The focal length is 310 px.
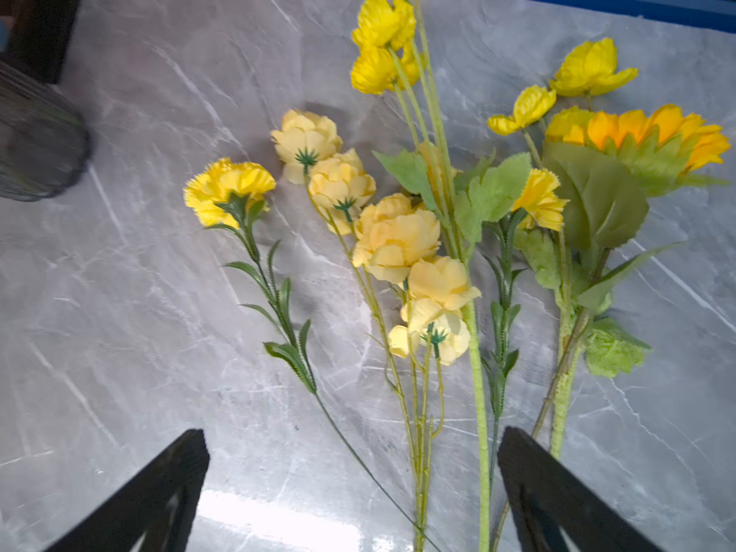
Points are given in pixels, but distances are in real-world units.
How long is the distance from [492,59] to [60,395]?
0.499 metres

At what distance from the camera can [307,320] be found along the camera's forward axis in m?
0.272

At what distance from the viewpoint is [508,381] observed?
26.9cm

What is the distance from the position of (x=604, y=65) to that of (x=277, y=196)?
12.30 inches

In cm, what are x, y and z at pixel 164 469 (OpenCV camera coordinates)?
(-5.1, 4.5, 7.5)

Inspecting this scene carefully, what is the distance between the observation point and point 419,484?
0.836 feet

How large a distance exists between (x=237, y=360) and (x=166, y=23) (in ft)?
1.110

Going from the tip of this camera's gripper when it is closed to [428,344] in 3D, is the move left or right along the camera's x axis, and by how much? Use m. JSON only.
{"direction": "right", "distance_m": 0.050}

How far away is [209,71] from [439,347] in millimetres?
336

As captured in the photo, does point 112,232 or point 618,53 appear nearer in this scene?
point 112,232

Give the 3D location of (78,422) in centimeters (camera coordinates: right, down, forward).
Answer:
(-24.9, 11.8, 25.5)

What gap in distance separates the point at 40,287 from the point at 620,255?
20.81 inches

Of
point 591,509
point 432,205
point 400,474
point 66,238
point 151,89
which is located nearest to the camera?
point 591,509

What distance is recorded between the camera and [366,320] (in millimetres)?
274

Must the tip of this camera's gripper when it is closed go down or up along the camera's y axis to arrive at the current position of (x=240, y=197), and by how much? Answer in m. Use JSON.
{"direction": "up", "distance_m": 0.107}

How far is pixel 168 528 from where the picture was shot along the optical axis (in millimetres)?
79

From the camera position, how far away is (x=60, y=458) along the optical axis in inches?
9.88

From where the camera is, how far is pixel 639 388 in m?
0.271

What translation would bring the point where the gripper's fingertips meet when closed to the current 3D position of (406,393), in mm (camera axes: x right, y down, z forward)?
(36, 43, 169)

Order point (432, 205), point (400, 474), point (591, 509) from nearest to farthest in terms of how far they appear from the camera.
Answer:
point (591, 509)
point (432, 205)
point (400, 474)

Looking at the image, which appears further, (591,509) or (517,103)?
(517,103)

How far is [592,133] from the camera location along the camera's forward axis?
240mm

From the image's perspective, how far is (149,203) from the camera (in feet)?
0.933

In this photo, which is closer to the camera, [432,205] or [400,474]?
[432,205]

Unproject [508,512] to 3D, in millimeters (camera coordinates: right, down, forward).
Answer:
(110, 174, 254)

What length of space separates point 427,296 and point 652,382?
0.716 ft

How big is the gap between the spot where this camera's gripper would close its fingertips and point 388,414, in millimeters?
178
